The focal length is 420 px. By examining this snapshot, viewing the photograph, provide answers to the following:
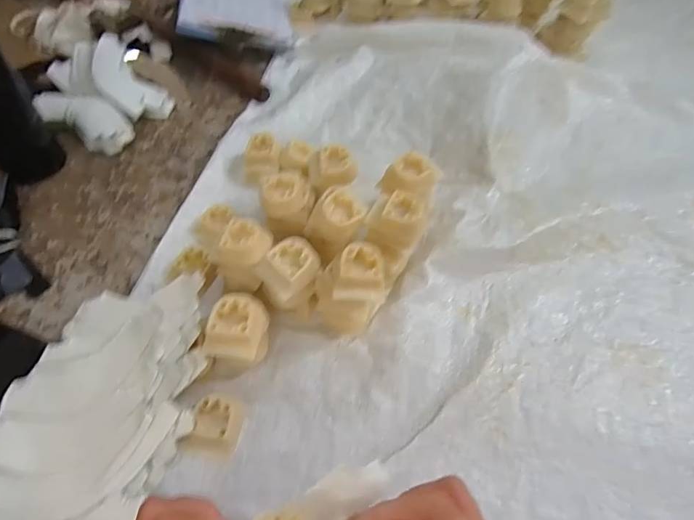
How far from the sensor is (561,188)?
0.453m

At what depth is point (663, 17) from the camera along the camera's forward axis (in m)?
0.689

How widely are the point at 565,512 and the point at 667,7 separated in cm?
80.3

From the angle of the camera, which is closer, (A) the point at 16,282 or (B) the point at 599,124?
(A) the point at 16,282

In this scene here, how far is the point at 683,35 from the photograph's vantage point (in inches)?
26.08

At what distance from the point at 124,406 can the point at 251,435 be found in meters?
0.091

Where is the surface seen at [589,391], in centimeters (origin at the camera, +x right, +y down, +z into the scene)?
(18.9, 10.2, 34.7)

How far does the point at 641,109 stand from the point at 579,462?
1.488 feet

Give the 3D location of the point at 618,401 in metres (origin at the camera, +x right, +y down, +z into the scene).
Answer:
(0.209, 0.110, 0.346)

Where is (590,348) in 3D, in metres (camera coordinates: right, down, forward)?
(0.202, 0.073, 0.368)

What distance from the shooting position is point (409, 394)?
0.332 m

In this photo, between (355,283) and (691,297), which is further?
(691,297)

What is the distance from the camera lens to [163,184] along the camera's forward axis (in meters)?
0.426

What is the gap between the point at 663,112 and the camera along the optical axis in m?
0.548

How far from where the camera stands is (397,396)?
13.01 inches

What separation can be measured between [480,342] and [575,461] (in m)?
0.102

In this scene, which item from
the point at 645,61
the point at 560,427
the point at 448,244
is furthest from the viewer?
the point at 645,61

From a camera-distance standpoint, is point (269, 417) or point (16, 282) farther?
point (16, 282)

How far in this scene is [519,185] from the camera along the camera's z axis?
0.461 metres

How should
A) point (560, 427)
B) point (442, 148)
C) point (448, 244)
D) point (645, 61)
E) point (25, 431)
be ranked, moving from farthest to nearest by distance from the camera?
1. point (645, 61)
2. point (442, 148)
3. point (448, 244)
4. point (560, 427)
5. point (25, 431)

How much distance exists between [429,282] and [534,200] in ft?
0.520

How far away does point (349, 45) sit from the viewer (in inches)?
20.86

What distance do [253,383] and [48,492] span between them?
5.74 inches
